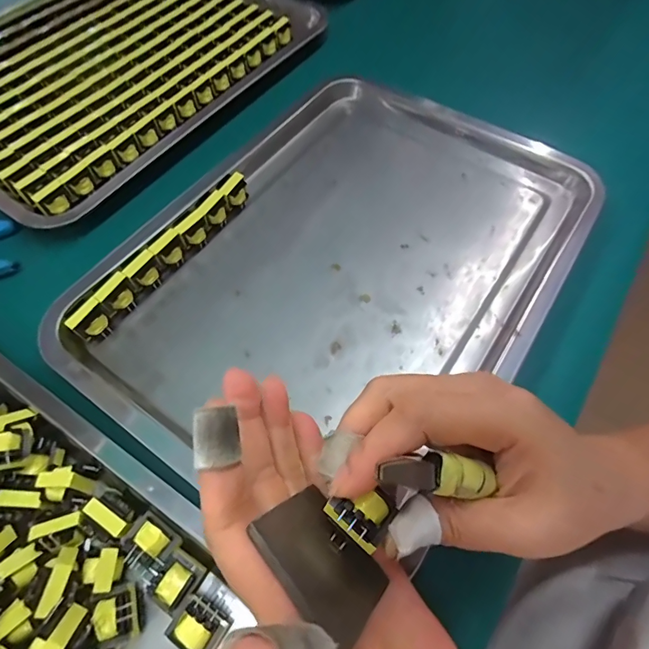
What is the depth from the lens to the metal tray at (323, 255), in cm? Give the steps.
Edges: (141, 444), (536, 141)
Real size across the line of sight ≈ 38.3 cm
Size in the image = sqrt((536 - 141)^2 + (444 - 141)^2) = 498 px
Focal length ≈ 410 px
Depth = focal length * real size / size in the image = 410 * 38.3 / 498 = 31.5 cm
